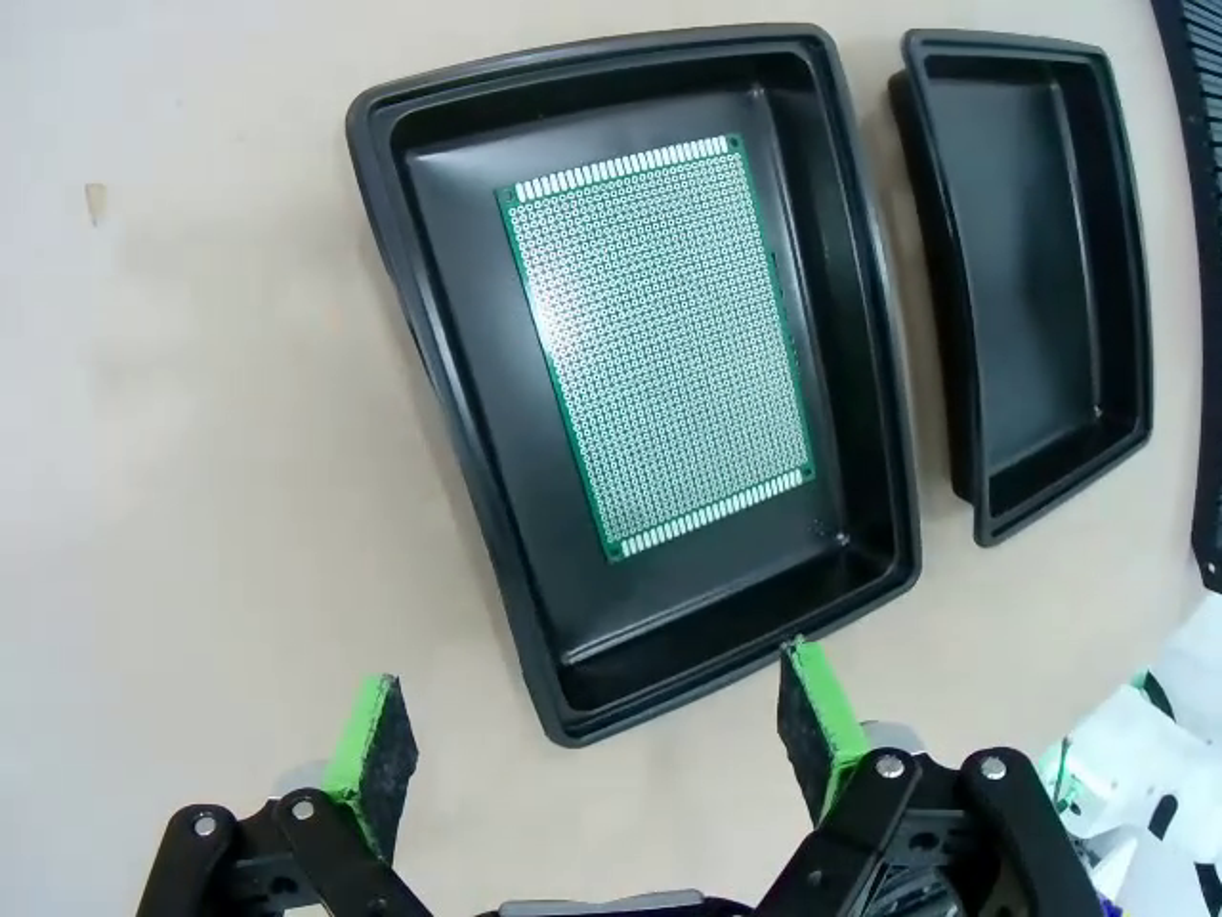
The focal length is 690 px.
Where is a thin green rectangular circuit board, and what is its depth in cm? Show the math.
Pixel: (642, 256)
Opposite edges: (617, 159), (717, 520)
Span in the image = sqrt((717 - 617)**2 + (520 - 159)**2) = 375 px
True span ~ 11.8 cm
Depth = focal length * true span / span in the image = 690 * 11.8 / 375 = 21.7 cm
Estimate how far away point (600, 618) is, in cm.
22.1
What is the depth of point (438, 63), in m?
0.167
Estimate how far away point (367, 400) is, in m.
0.184
